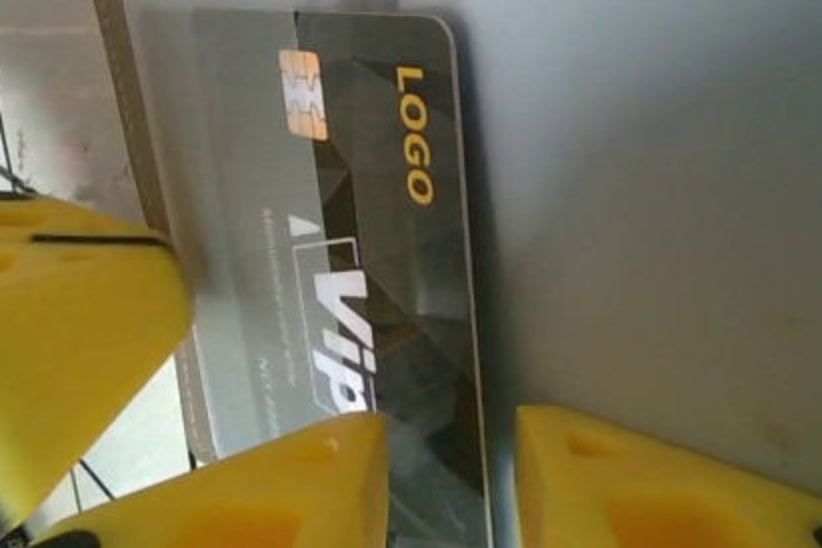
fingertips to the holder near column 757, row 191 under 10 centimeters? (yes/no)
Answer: yes
